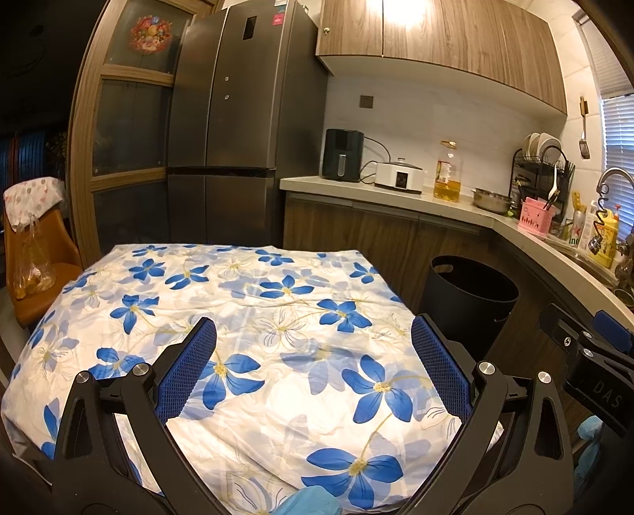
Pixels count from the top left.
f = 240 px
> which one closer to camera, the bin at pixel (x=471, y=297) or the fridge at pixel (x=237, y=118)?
The bin.
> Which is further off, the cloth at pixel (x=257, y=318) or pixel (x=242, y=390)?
The cloth at pixel (x=257, y=318).
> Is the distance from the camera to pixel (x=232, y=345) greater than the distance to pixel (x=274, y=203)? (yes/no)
No.
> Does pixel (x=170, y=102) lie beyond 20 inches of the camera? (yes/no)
Yes.
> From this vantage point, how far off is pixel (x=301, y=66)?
Roughly 37.7 inches.
